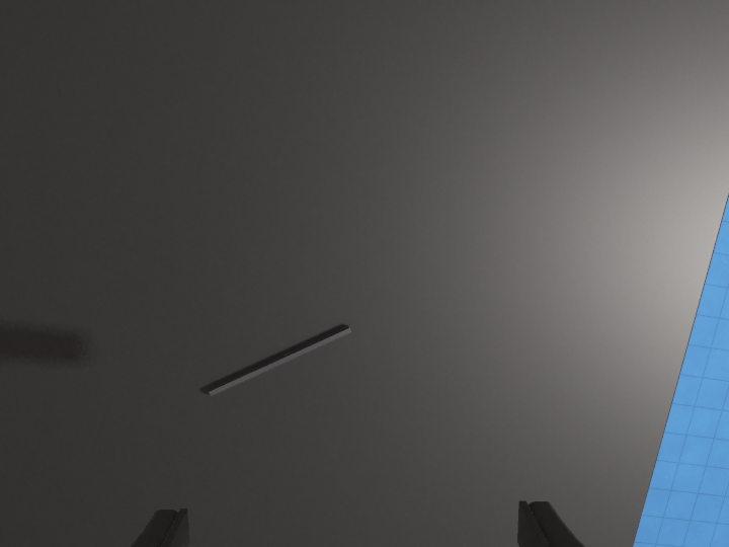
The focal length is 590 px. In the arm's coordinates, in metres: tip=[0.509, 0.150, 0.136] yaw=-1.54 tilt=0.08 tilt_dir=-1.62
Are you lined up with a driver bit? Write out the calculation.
Driver bit: pixel (279, 361)
Spot straight below the gripper: (333, 377)
Gap right in the image ~ -0.021 m
Gap up in the image ~ 0.009 m
Image right, in the arm's axes = (cos(yaw), sin(yaw)) = (cos(-1.54), sin(-1.54)) = (0.031, -1.000)
Image up, in the arm's axes = (-sin(yaw), cos(yaw)) = (1.000, 0.031)
Move = gap right * image right + gap up * image up = -0.021 * (0.031, -1.000) + 0.009 * (1.000, 0.031) = (0.008, 0.021) m
Target = tip + move = (0.509, 0.150) + (0.008, 0.021) = (0.517, 0.171) m
Length of the move = sqrt(0.008**2 + 0.021**2) = 0.022 m
Lined up (within 0.02 m)? 0.022 >= 0.02, so no
